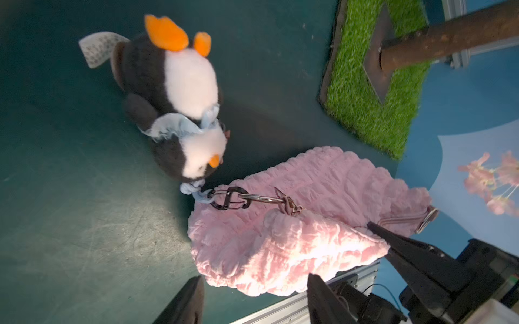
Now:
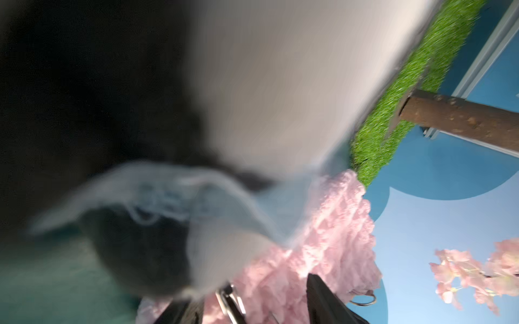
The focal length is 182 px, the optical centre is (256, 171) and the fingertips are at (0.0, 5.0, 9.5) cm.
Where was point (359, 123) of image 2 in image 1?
[322, 96]
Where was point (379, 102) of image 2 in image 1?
[332, 73]
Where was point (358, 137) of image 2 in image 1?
[330, 105]
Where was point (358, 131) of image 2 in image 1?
[326, 101]
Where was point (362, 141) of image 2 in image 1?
[337, 107]
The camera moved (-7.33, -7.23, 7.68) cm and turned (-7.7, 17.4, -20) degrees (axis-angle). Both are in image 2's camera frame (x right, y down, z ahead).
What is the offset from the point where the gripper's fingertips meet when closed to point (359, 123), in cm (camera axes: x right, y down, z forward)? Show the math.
In image 1: (322, 96)
Lens distortion: small
With the camera's turn undone = (322, 96) rotated by (7.7, -17.4, 20) degrees = (292, 91)
Shift in x = 292 - 359 = -67 px
Pixels from centre = 292 - 256 = 36 px
Depth = (focal length * move right - pixels from centre * move ahead) / shift = (182 * (-7.33) - 36 * 7.68) / (-67) = (-1334.06 - 276.48) / (-67) = -1610.54 / (-67) = 24.0 cm
Right of the camera: about 13.6 cm
Down from the camera: about -6.0 cm
Offset = (right, down, depth) - fingertips = (13.6, -6.0, 24.0) - (0.0, 5.0, 9.5) = (13.6, -11.0, 14.5) cm
Between the fingers? no
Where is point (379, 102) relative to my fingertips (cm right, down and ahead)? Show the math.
In image 1: (332, 73)
Lens distortion: small
With the camera's turn undone = (332, 73) rotated by (7.7, -17.4, 20) degrees = (308, 74)
Shift in x = 308 - 379 = -71 px
Pixels from centre = 308 - 256 = 52 px
Depth = (focal length * move right - pixels from centre * move ahead) / shift = (182 * (-7.33) - 52 * 7.68) / (-71) = (-1334.06 - 399.36) / (-71) = -1733.42 / (-71) = 24.4 cm
Right of the camera: about 16.5 cm
Down from the camera: about -8.7 cm
Offset = (right, down, depth) - fingertips = (16.5, -8.7, 24.4) - (0.0, 5.0, 9.5) = (16.5, -13.7, 14.9) cm
Between the fingers? no
